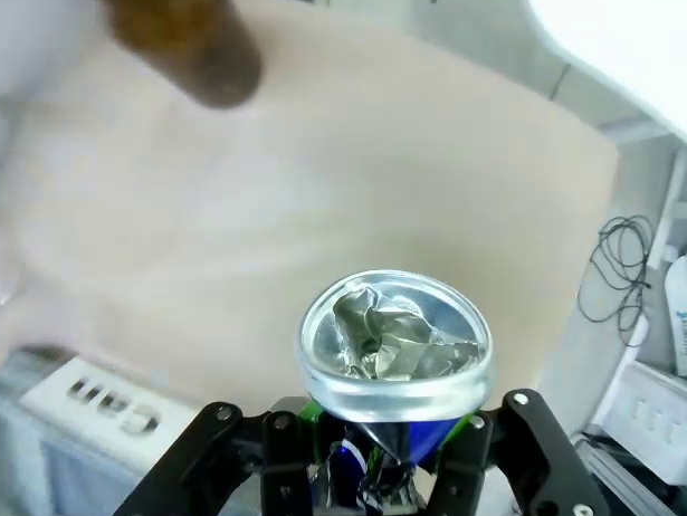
Is the camera more than 0.17 m away from the dark can at pixel (x=392, y=346)?
No.
Need depth of the spot at pixel (x=373, y=424) from the camera. Give it in m. Round it.
Roughly 0.10 m.
How far off is the spot at pixel (x=576, y=405) from whoever took this picture (m)? Round it.
Roughly 1.20 m.
checking depth order, the spot at pixel (x=678, y=364) or the spot at pixel (x=199, y=156) nearer the camera?
The spot at pixel (x=199, y=156).
Straight-line distance, the dark can at pixel (x=392, y=346) to the spot at pixel (x=199, y=156) (m)? Round it.
Roughly 0.19 m.
depth of the spot at pixel (x=192, y=136)
Give it in m. Round it.
Roughly 0.25 m.
distance camera the spot at pixel (x=336, y=102)
Give it in m. Round it.
Roughly 0.24 m.
